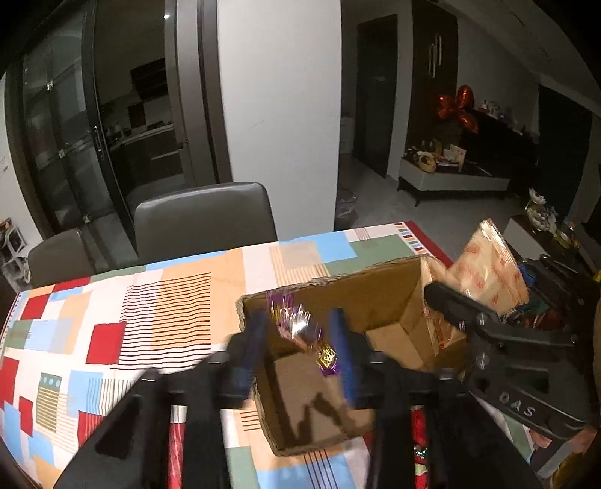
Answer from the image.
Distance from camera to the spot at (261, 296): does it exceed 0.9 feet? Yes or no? No.
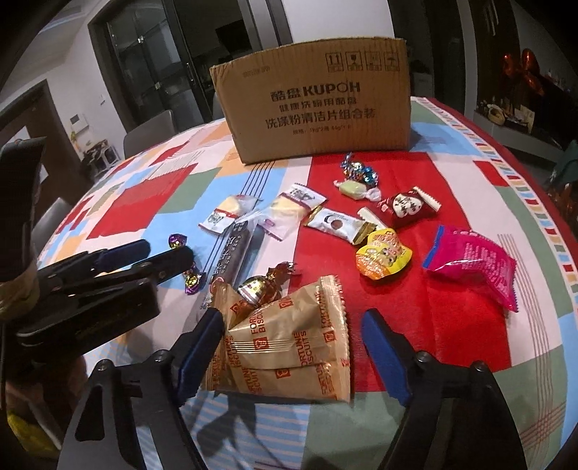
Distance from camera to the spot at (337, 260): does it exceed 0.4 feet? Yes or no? Yes.
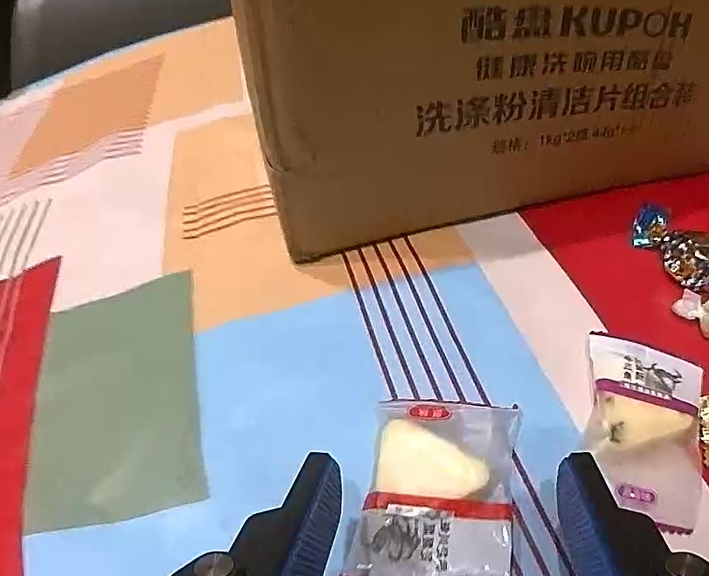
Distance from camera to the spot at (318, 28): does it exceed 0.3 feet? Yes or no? Yes.
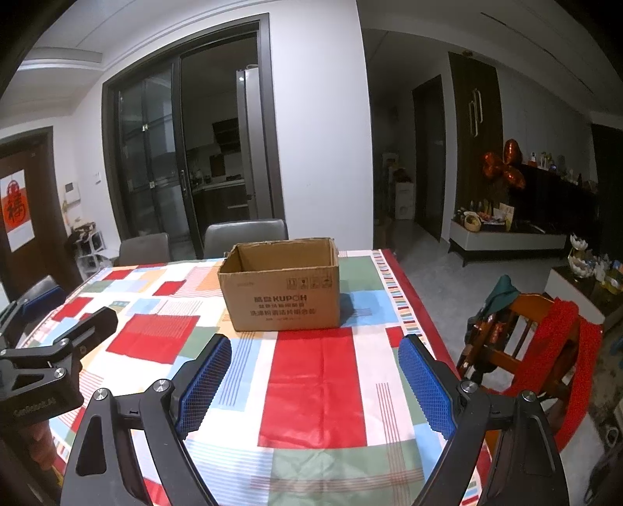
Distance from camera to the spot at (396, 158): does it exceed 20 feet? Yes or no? No.
